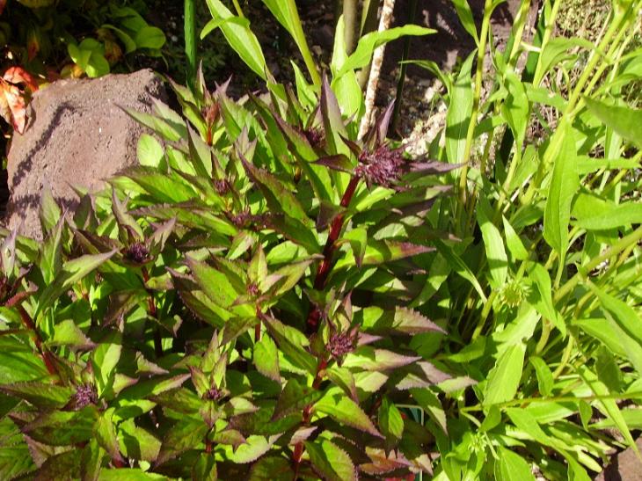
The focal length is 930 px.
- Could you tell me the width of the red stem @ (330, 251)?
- 1.1 centimetres
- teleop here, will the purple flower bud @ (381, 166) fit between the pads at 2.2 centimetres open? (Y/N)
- N
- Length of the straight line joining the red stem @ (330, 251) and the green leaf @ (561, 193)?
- 26.2 centimetres
